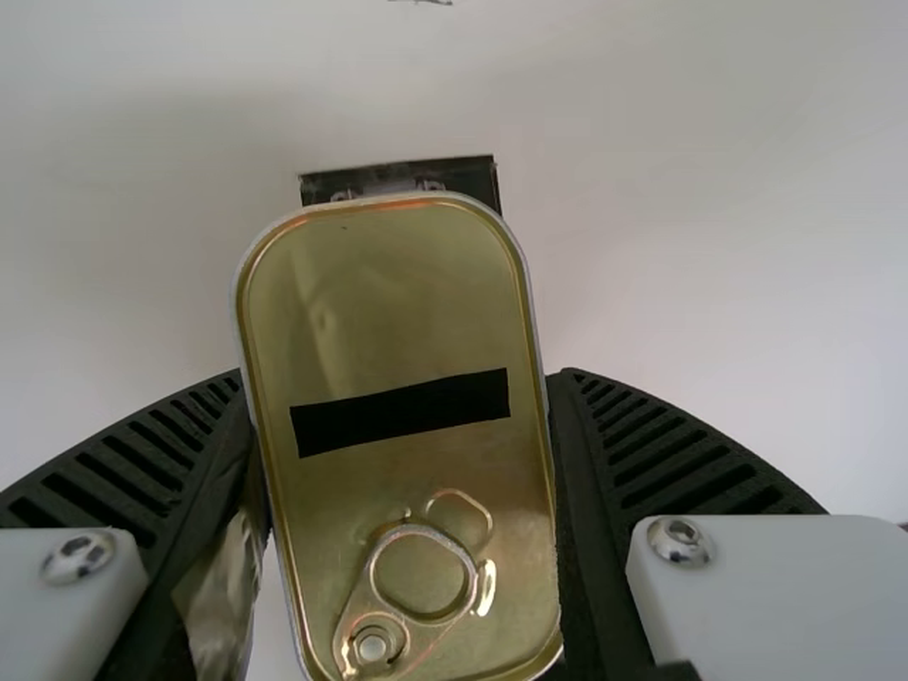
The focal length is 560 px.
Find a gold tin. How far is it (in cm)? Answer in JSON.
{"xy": [386, 308], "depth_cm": 10.5}
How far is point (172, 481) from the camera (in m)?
0.09
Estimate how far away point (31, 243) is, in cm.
18.0
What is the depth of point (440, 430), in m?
0.11
